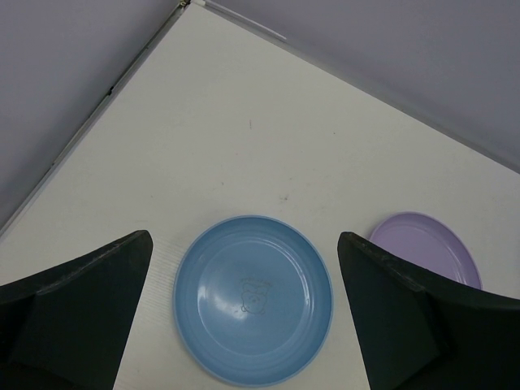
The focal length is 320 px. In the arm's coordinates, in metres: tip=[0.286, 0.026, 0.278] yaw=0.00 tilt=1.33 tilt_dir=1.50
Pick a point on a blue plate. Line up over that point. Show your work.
Blue plate: pixel (254, 300)
Going straight down, the gripper lands at: (192, 302)
Offset right in the picture ≈ 0.077 m
Offset up in the picture ≈ 0.006 m
Picture right, in the arm's axes = (cos(yaw), sin(yaw)) = (cos(0.00), sin(0.00)) = (1.000, 0.000)
Picture up, in the arm's axes = (-sin(yaw), cos(yaw)) = (0.000, 1.000)
Move = offset right × picture right + offset up × picture up = 0.077 × (1.000, 0.000) + 0.006 × (0.000, 1.000) = (0.077, 0.006) m
Target = tip + move = (0.286, 0.026) + (0.077, 0.006) = (0.363, 0.032) m
Length of the move = √(0.077² + 0.006²) = 0.077 m
Lined up already (within 0.02 m)? 0.077 ≥ 0.02, so no
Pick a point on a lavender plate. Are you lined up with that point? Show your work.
Lavender plate: pixel (426, 244)
Going straight down, the gripper lands at: (192, 302)
Offset right in the picture ≈ 0.357 m
Offset up in the picture ≈ 0.100 m
Picture right, in the arm's axes = (cos(yaw), sin(yaw)) = (cos(0.00), sin(0.00)) = (1.000, 0.000)
Picture up, in the arm's axes = (-sin(yaw), cos(yaw)) = (0.000, 1.000)
Move = offset right × picture right + offset up × picture up = 0.357 × (1.000, 0.000) + 0.100 × (0.000, 1.000) = (0.357, 0.100) m
Target = tip + move = (0.286, 0.026) + (0.357, 0.100) = (0.643, 0.126) m
Length of the move = √(0.357² + 0.100²) = 0.371 m
Lined up (within 0.02 m)? 0.371 ≥ 0.02, so no
